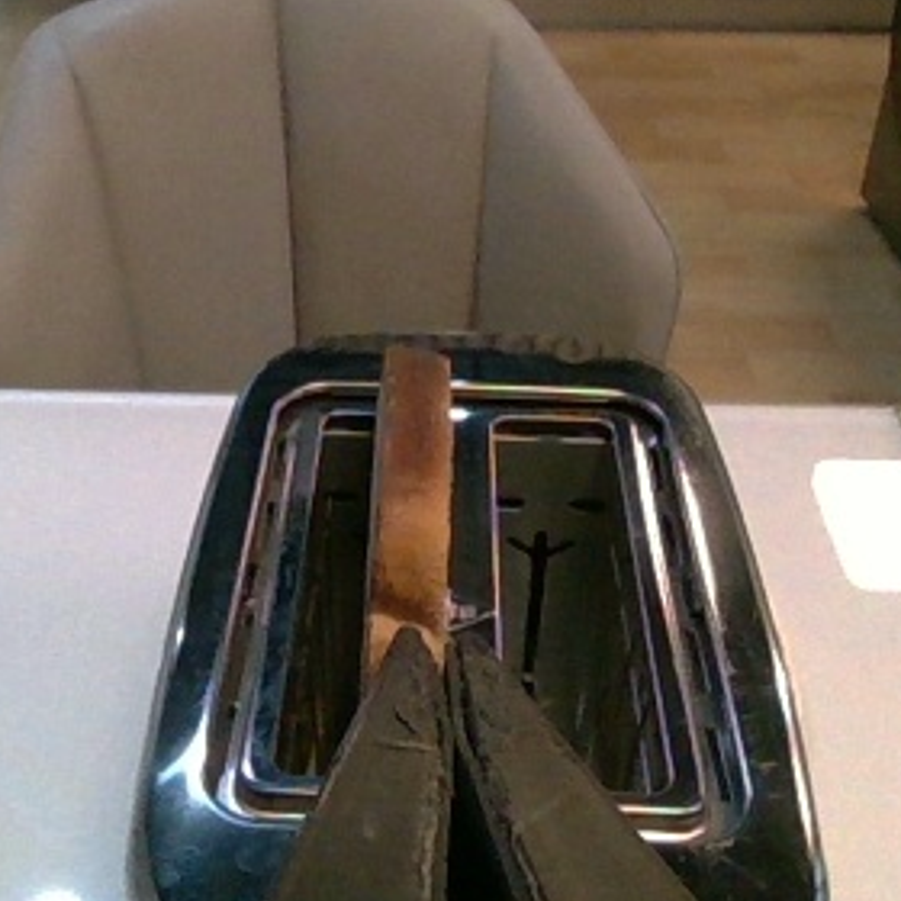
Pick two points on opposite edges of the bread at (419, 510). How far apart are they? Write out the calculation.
Real span ≈ 1.9 cm
Endpoints: (371, 509), (451, 512)
Apparent span = √((451 - 371)² + (512 - 509)²) = 80 px
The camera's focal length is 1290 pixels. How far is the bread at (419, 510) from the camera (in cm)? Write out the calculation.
Depth = focal length · real span / apparent span = 1290 · 1.9 / 80 = 30.6 cm
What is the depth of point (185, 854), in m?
0.271
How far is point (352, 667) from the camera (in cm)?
34.1
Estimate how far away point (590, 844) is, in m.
0.074
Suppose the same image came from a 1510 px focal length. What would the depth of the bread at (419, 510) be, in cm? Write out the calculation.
Depth = focal length · real span / apparent span = 1510 · 1.9 / 80 = 35.9 cm
